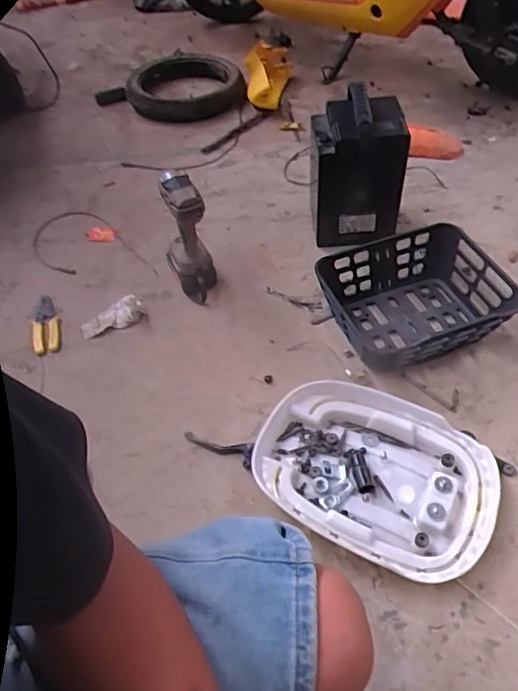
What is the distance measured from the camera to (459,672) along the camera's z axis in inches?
27.80

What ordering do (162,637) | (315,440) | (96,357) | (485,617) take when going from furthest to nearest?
(96,357)
(315,440)
(485,617)
(162,637)

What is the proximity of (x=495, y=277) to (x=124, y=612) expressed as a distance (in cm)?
93.8

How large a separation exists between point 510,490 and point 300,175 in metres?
0.868

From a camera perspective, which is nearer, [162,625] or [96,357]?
[162,625]

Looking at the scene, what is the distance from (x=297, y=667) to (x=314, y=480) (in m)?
0.465

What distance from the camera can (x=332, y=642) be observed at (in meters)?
0.415

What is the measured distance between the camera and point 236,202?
1294 millimetres

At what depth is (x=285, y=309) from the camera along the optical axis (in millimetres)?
1127

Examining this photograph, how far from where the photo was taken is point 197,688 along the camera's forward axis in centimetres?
35.3

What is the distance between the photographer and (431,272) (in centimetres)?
114.1

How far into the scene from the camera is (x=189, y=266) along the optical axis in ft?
3.578

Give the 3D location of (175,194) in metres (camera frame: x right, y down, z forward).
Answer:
(-0.144, -0.259, 0.934)

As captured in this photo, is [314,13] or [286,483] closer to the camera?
[286,483]

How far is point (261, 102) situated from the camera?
58.35 inches

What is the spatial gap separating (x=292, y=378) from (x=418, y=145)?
0.785 metres

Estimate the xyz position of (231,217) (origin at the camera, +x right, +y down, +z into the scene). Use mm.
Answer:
(-65, -298, 1270)

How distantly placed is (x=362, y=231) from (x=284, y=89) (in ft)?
2.210

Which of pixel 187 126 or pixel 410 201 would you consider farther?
pixel 187 126

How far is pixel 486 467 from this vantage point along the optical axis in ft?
2.808

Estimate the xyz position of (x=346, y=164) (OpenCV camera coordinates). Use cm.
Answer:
(17.0, -35.0, 105.5)

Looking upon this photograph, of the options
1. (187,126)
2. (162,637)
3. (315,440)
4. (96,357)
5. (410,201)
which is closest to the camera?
(162,637)

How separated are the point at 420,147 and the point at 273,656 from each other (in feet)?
4.318
